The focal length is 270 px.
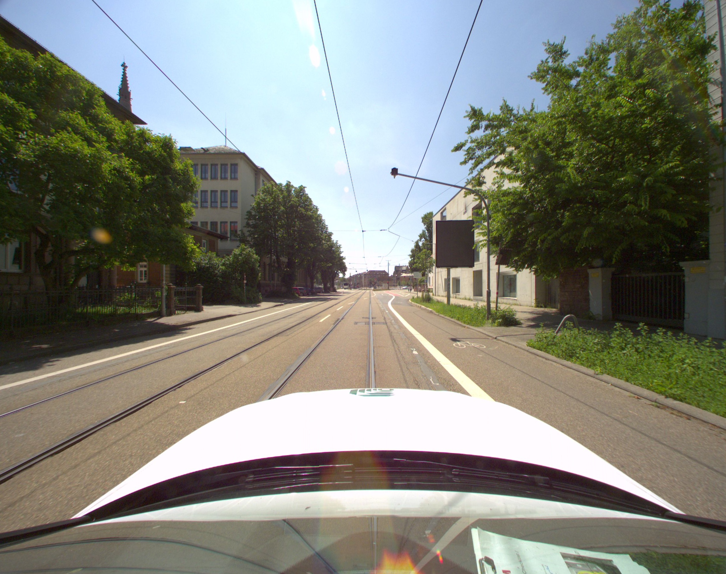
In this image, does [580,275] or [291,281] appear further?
[291,281]

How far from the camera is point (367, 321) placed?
12050 millimetres

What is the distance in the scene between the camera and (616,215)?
7450 millimetres

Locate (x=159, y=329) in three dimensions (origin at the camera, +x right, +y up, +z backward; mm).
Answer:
(-8281, -1734, -10796)

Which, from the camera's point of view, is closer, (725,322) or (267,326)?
(725,322)

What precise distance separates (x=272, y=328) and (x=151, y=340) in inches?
146

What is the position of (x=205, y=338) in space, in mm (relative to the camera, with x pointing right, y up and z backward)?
(-5147, -1649, -8576)

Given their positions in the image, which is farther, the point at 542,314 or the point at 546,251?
the point at 542,314

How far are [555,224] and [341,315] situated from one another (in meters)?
10.4

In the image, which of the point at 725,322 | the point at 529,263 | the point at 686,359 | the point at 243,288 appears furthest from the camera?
the point at 243,288

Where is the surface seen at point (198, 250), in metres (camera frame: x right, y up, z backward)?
(-8.21, 1.67, -13.15)

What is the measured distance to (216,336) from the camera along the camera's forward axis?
352 inches

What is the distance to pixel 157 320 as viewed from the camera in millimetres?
12944

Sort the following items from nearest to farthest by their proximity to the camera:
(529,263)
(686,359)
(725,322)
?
(686,359)
(725,322)
(529,263)

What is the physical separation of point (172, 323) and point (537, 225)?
16.0 metres

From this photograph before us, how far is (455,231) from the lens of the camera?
58.6 feet

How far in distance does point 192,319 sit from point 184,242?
3963mm

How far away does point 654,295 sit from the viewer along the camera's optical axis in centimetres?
1123

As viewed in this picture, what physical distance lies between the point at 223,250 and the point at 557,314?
1497 inches

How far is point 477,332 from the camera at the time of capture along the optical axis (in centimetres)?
956

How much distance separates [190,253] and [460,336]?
12.3 metres

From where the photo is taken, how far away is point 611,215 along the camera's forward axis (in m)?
7.42

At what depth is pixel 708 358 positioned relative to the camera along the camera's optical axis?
4.47m
